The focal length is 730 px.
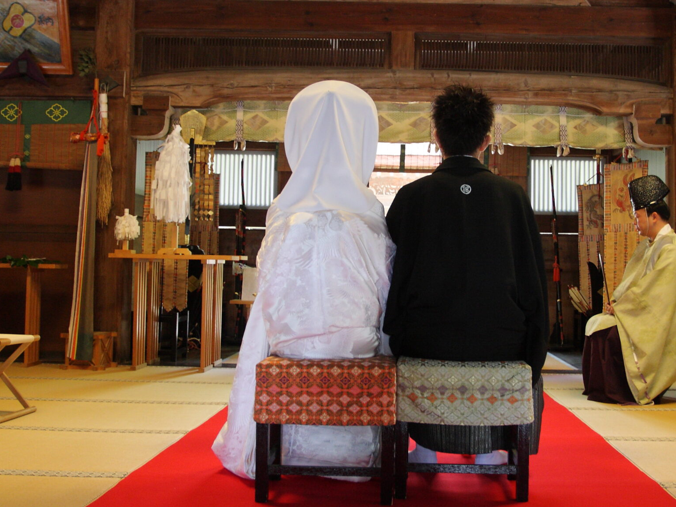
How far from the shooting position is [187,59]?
641 centimetres

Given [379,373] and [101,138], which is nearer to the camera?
[379,373]

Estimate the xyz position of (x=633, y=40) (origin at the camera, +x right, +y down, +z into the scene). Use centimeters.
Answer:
(255, -184, 604)

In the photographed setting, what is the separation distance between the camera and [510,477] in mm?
2673

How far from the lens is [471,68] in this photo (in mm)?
6132

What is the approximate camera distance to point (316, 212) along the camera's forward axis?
251 cm

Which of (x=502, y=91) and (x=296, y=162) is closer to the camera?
(x=296, y=162)

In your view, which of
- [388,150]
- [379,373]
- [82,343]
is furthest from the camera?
[388,150]

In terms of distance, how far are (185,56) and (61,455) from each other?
4167 millimetres

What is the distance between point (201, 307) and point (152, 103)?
6.25 feet

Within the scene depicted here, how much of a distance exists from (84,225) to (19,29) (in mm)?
1828

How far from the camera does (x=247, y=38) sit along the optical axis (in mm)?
6330

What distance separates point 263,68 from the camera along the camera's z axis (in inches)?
248

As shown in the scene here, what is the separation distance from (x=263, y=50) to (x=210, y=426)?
3697 mm

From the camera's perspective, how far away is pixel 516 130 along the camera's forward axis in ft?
21.0

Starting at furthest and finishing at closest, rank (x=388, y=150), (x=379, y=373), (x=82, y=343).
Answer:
(x=388, y=150) > (x=82, y=343) > (x=379, y=373)

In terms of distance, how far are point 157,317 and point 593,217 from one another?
480 cm

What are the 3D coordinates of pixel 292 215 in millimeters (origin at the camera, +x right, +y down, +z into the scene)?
(-154, -133, 2542)

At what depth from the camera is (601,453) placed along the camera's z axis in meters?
3.09

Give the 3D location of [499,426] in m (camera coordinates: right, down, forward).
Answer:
(0.54, 0.57, 2.42)

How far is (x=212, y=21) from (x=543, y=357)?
190 inches

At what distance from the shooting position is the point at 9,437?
3.47 meters

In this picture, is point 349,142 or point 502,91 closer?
point 349,142
